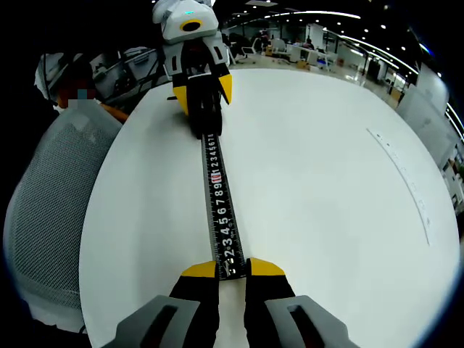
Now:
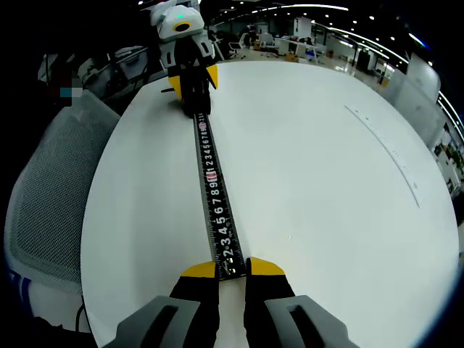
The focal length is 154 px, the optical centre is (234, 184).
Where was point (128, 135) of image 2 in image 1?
[129, 149]
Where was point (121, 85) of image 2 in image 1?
[129, 85]
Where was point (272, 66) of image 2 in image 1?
[284, 74]
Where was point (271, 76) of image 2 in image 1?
[286, 87]
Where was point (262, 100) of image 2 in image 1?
[278, 117]
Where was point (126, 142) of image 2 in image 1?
[127, 157]
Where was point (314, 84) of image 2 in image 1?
[331, 98]
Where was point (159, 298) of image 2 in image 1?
on the gripper
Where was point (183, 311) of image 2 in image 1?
on the gripper
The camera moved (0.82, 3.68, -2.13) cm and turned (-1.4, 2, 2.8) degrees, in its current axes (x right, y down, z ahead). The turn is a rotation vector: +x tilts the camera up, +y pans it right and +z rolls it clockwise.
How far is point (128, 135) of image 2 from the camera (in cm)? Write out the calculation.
In image 1: (129, 149)
Lens distortion: too large to triangulate
Depth ≈ 23.9 cm
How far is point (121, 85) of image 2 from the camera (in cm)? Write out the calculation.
In image 1: (129, 85)
Lens distortion: too large to triangulate
Depth ≈ 77.9 cm
